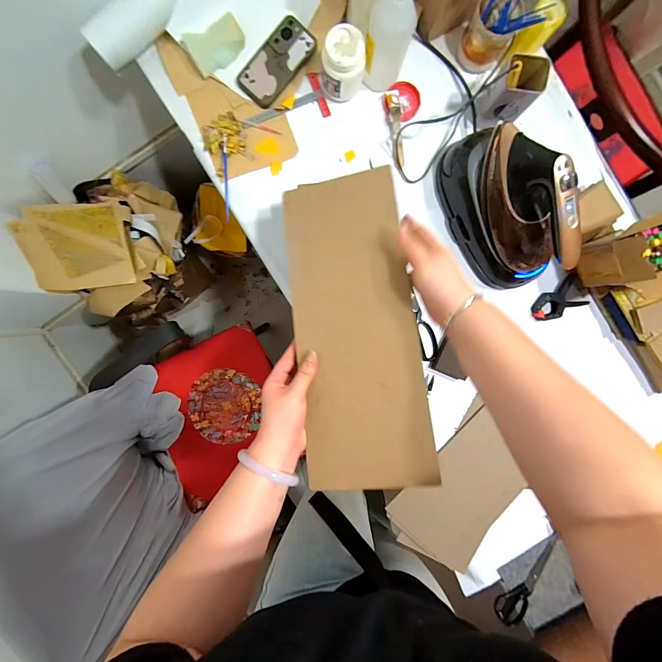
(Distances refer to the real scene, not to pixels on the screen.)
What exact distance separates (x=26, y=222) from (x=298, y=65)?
800 millimetres

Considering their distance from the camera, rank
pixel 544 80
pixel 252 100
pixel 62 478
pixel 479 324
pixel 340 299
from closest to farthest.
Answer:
pixel 479 324 → pixel 340 299 → pixel 544 80 → pixel 252 100 → pixel 62 478

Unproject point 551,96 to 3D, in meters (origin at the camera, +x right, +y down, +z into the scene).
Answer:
(0.441, -0.469, 0.627)

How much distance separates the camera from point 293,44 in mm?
599

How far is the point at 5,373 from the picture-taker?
82.9 cm

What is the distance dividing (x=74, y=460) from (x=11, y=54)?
880 millimetres

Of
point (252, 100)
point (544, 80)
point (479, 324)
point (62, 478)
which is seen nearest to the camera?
point (479, 324)

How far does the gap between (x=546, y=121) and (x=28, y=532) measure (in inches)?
51.40

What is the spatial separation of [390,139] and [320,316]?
0.42 metres

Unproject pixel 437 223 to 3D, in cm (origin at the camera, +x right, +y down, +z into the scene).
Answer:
(22.1, -22.2, 65.0)

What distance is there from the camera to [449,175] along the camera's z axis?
61.6cm

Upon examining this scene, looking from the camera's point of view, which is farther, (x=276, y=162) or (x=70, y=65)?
(x=70, y=65)

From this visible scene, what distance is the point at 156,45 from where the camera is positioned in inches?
22.96

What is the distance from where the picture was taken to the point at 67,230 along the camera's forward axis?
86.4cm

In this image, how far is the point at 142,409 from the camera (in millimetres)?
900

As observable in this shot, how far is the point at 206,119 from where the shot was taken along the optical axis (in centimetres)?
61.2

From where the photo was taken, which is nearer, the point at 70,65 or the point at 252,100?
the point at 252,100

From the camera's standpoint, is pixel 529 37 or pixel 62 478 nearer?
pixel 529 37

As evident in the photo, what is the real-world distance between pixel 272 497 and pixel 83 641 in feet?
1.96

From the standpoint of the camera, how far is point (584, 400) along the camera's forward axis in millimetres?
287

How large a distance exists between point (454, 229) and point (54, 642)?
109.5 centimetres

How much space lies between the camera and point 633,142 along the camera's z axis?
25.67 inches

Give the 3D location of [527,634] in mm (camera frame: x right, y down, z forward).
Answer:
(429, 663, 684)
